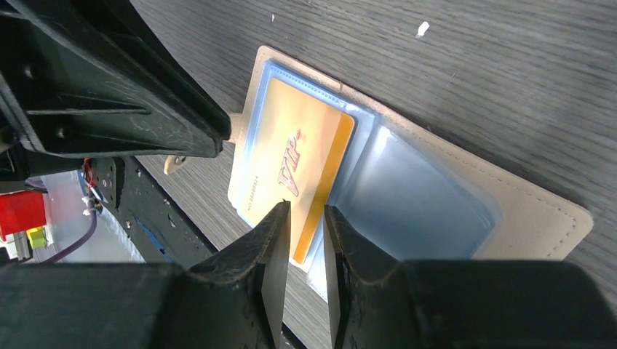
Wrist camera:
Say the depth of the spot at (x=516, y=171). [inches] 4.2 in from the camera.
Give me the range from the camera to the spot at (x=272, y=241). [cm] The camera is 9.8 cm from the spot at (x=272, y=241).
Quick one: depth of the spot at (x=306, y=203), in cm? Roughly 15.8 cm from the viewpoint.
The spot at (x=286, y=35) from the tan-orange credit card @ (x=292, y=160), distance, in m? My estimate is 0.063 m.
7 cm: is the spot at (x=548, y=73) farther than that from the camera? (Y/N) Y.
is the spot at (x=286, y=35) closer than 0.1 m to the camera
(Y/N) N.
